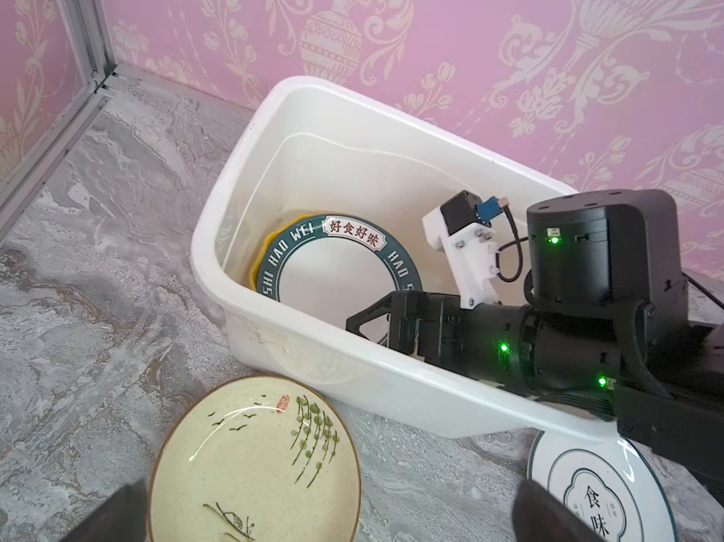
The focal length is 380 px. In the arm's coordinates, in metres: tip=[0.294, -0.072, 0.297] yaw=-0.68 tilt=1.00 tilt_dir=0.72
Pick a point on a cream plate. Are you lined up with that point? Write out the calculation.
Cream plate: at (256, 497)
Where the gripper would land if lowered straight down: (239, 513)
Offset right in the image ≈ 0.014 m
Offset up in the image ≈ 0.011 m
Image right, in the arm's axes = (cos(yaw), sin(yaw)) = (cos(-0.68), sin(-0.68)) = (0.778, -0.629)
Image up, in the arm's axes = (-sin(yaw), cos(yaw)) = (0.629, 0.778)
Move = offset right · image right + offset up · image up = 0.014 · (0.778, -0.629) + 0.011 · (0.629, 0.778) = (0.018, 0.000) m
Target = tip + move = (0.294, -0.072) + (0.018, 0.000) = (0.312, -0.072) m
Distance to move = √(0.018² + 0.000²) = 0.018 m
Lined up (within 0.02 m)? 0.018 < 0.02, so yes
